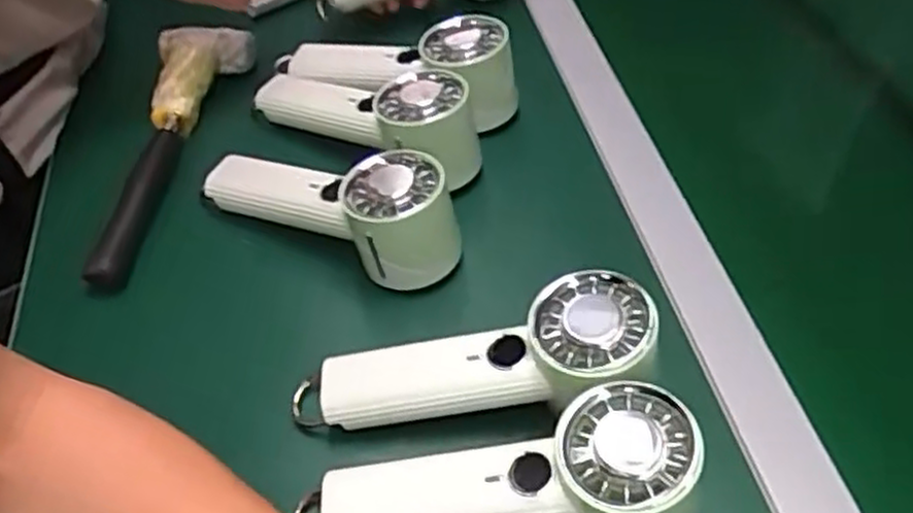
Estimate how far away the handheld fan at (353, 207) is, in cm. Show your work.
Opposite edges: (205, 196), (448, 189)
Real size across the line of sight ≈ 15.5 cm
Size in the image = sqrt((448 - 205)^2 + (196 - 189)^2) = 243 px
Focal length ≈ 780 px
Depth = focal length * real size / size in the image = 780 * 15.5 / 243 = 49.8 cm
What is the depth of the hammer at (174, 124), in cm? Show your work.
Opposite edges: (205, 27), (118, 290)
Real size across the line of sight ≈ 20.8 cm
Size in the image = sqrt((205 - 118)^2 + (290 - 27)^2) = 277 px
Depth = focal length * real size / size in the image = 780 * 20.8 / 277 = 58.6 cm
